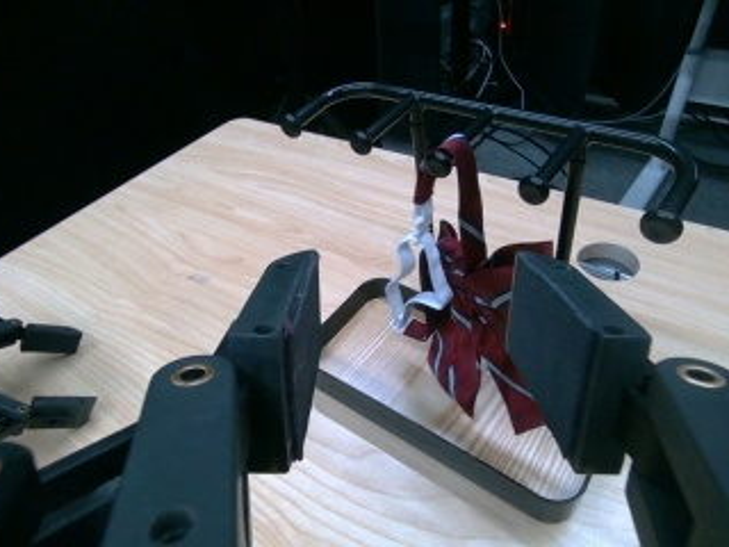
Which lies at a shorter distance from the camera: point [55, 121] or the black rack at [531, 119]?

The black rack at [531, 119]

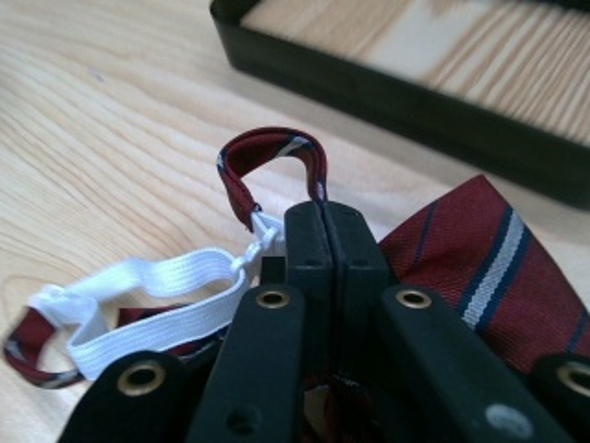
Which lies at a shorter distance from the camera: point [482, 322] or point [111, 37]?

Point [482, 322]

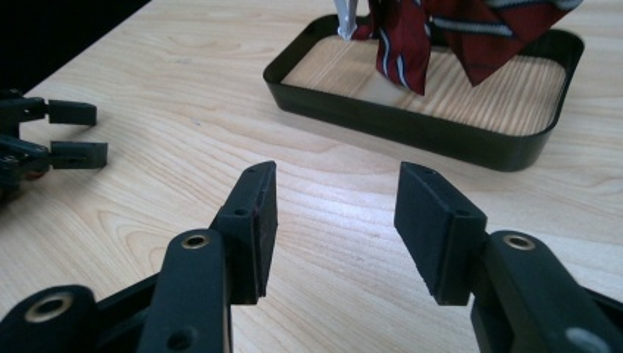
Which lies at a shorter distance from the camera: point [250, 144] or the fabric at [470, 34]?

The fabric at [470, 34]

